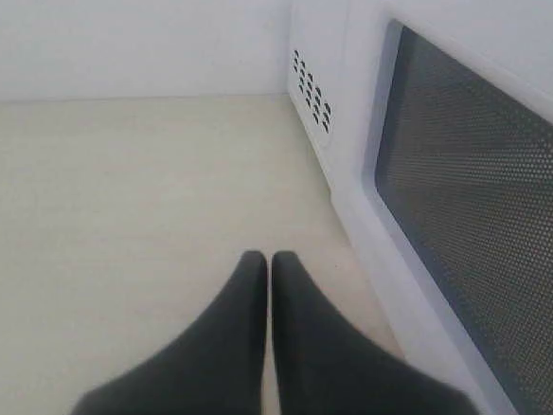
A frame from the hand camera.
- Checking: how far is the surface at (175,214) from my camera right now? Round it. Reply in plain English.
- In camera coordinates, the surface at (175,214) has a depth of 0.44 m.
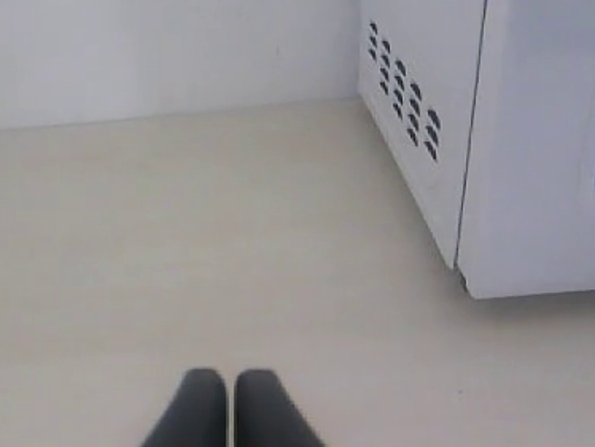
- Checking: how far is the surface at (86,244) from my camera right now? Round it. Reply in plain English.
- In camera coordinates, the surface at (86,244) has a depth of 0.51 m.
